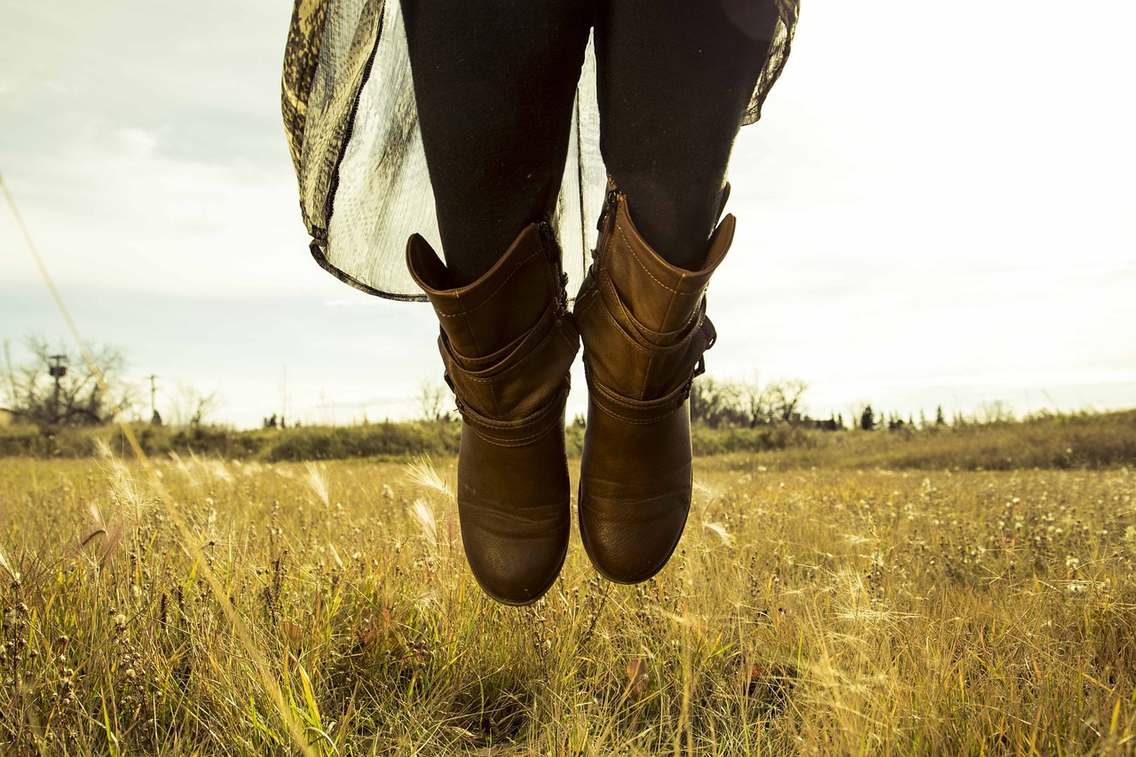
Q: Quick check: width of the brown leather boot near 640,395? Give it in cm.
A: 8.5 centimeters
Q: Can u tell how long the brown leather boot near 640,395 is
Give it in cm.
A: 32.8 centimeters
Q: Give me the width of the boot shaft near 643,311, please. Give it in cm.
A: 10.4 centimeters
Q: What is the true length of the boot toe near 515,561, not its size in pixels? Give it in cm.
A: 8.6 centimeters
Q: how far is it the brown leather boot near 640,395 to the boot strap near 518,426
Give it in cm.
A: 10.7 centimeters
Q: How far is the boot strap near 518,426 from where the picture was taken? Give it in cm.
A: 69.6 centimeters
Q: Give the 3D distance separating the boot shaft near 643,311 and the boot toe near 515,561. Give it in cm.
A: 25.6 centimeters
